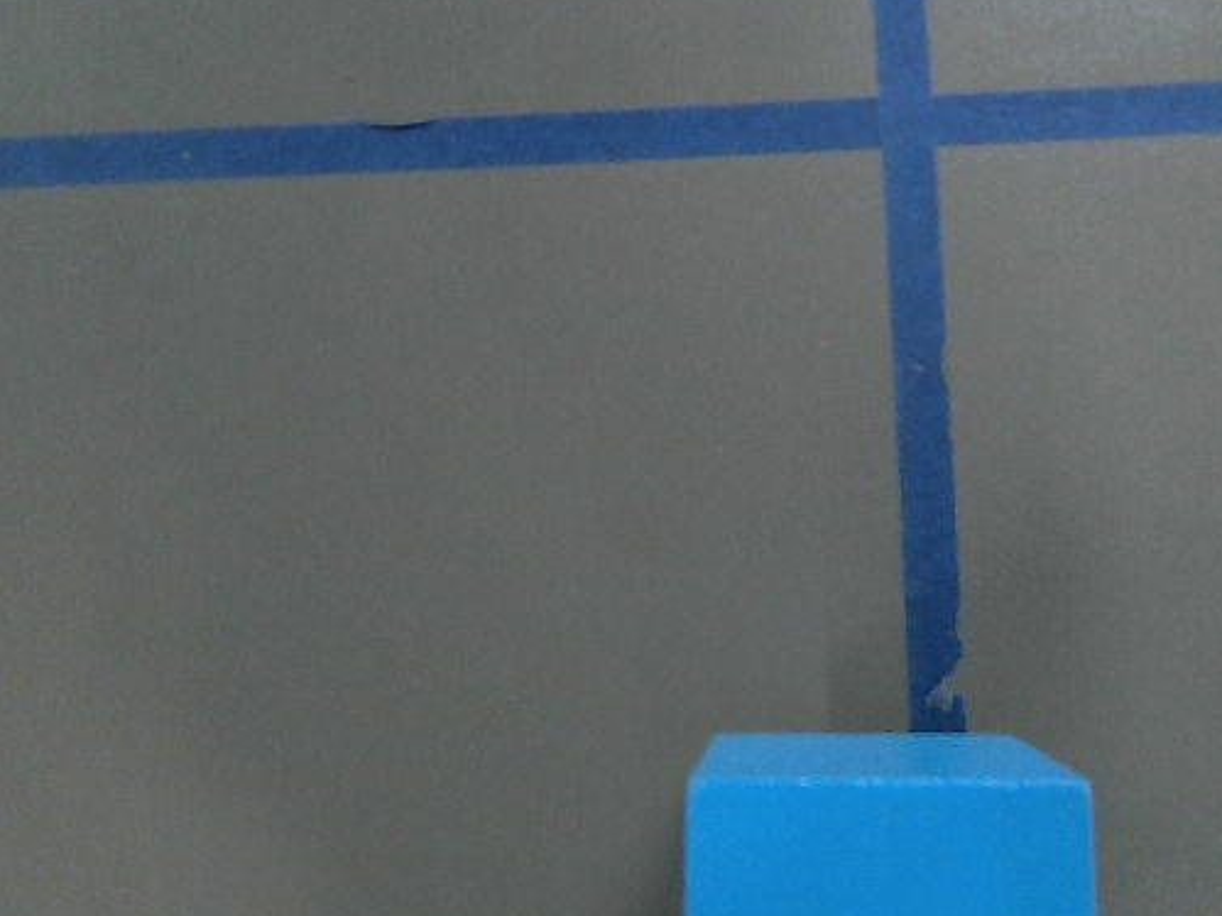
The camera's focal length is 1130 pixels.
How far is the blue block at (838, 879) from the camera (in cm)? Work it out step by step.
Physical span ≈ 4.7 cm
Edges: (689, 879), (1093, 879)
Span in the image = 1093 - 689 = 404 px
Distance = focal length × physical span / span in the image = 1130 × 4.7 / 404 = 13.1 cm
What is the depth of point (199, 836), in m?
0.20
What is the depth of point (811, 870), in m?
0.13
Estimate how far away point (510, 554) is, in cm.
20.4
